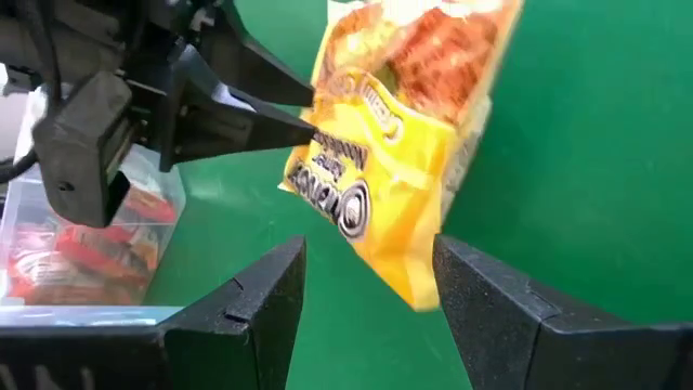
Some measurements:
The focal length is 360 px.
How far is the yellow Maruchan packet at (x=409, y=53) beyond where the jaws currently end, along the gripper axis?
around 46 millimeters
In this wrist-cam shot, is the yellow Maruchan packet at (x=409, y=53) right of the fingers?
yes
